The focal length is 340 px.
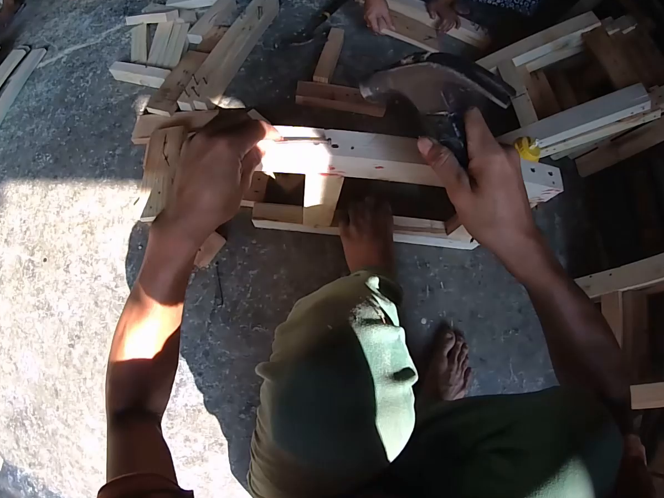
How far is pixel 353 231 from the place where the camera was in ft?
1.908

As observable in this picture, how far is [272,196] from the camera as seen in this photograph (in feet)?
2.078

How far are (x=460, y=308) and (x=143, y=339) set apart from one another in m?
0.564

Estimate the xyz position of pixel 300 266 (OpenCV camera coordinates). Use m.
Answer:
(-0.058, 0.032, 0.630)

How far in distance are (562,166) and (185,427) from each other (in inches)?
43.83

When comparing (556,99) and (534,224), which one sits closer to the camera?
(534,224)

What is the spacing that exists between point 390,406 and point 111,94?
0.967m

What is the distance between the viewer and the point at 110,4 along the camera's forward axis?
33.20 inches

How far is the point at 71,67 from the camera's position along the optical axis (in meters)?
0.739

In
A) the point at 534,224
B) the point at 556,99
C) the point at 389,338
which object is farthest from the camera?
the point at 556,99

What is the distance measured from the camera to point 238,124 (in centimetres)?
28.3

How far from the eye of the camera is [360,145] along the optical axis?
36.6 centimetres

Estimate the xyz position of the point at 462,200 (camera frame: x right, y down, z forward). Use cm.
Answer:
(10.7, -3.8, 26.1)

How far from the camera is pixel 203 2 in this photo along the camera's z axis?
2.653 feet

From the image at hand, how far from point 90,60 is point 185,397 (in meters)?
1.021

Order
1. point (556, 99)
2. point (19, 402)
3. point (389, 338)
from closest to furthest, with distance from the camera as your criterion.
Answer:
point (389, 338) → point (19, 402) → point (556, 99)

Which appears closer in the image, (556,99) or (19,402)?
(19,402)

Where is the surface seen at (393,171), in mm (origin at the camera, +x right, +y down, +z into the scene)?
(73, -89, 386)

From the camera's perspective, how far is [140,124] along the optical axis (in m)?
0.659

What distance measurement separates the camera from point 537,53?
2.229 ft

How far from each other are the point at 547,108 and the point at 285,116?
69.4cm

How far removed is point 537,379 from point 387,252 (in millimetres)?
463

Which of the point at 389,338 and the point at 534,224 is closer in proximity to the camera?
the point at 389,338
